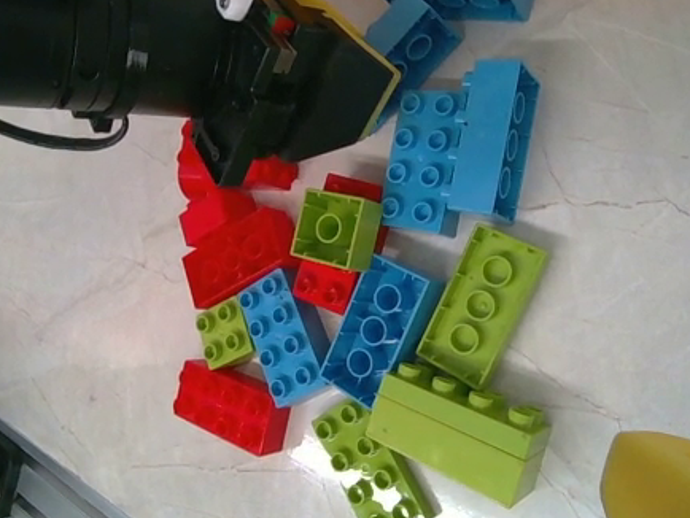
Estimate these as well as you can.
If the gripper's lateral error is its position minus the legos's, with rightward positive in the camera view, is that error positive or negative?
Negative.

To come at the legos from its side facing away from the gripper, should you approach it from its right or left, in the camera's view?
Right.

